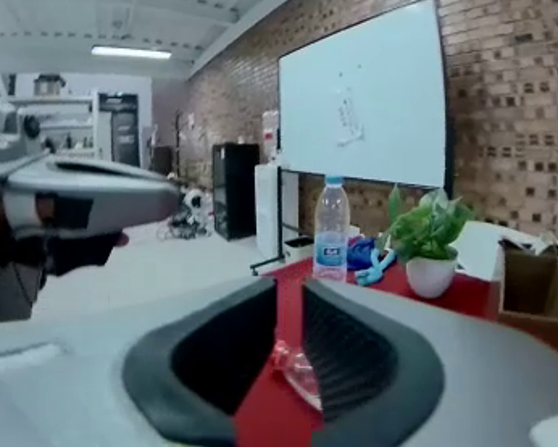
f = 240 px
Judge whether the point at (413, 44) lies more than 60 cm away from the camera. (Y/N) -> Y
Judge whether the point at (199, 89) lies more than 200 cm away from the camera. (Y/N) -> Y
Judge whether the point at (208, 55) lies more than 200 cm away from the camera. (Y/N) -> Y
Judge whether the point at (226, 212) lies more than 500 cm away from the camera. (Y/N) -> N
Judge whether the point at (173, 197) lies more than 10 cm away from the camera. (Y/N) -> Y
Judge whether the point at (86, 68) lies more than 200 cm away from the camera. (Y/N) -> Y
